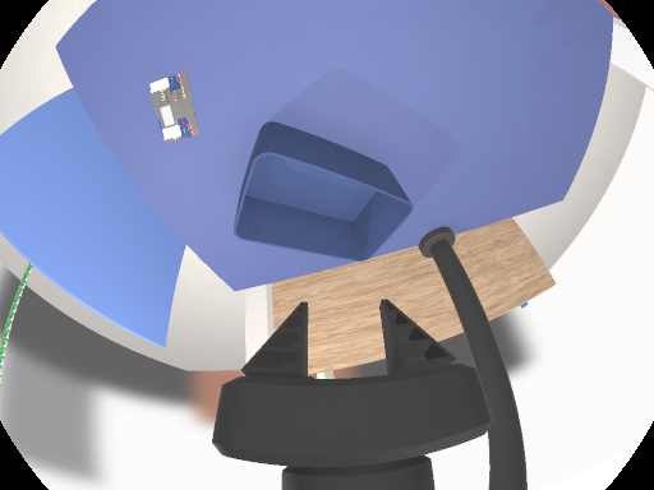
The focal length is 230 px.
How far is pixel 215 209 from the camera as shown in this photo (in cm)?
33.8

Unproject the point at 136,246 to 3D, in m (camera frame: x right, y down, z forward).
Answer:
(-0.507, 0.005, 0.467)

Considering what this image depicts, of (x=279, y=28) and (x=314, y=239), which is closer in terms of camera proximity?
(x=279, y=28)

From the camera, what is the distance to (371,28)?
0.569 feet

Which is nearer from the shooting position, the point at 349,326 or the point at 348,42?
the point at 348,42

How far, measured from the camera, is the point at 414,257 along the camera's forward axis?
79.3 cm

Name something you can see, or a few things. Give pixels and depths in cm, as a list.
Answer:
- bin (317,197): 35.2 cm
- card (174,107): 20.3 cm

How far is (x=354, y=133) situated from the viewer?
281mm

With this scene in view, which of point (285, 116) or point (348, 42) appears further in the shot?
point (285, 116)

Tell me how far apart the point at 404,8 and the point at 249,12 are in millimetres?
169

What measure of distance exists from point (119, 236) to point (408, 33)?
0.693m

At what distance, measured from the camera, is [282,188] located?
32.9cm

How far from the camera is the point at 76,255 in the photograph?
0.271 meters

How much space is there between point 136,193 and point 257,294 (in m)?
1.274

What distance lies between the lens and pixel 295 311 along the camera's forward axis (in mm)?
114

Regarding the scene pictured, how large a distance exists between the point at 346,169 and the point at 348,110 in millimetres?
85

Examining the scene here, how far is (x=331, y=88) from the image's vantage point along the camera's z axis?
0.753 feet

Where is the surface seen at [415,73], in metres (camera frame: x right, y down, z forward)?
(0.111, -0.216, 0.219)
